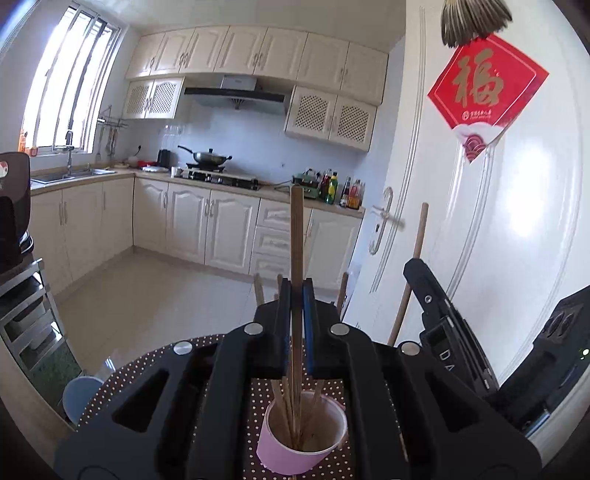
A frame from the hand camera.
### Where along the depth axis is point (367, 53), counting from the camera?
A: 1.51m
B: 6.41m
C: 3.11m
A

### Looking at this photo, would you say point (201, 182) is nearer to the camera than point (233, 338)?
A: No
B: Yes
A

### Estimate the true distance between point (367, 53) and point (364, 75).
A: 0.48m
B: 0.25m
B

### dist point (201, 182) to point (132, 138)?
A: 0.67m
B: 1.32m
C: 2.58m
D: 5.03m
B

### What is the direct line distance between point (363, 123) and point (374, 192)?
A: 6.57m
B: 1.43m
C: 0.67m
D: 3.07m
C

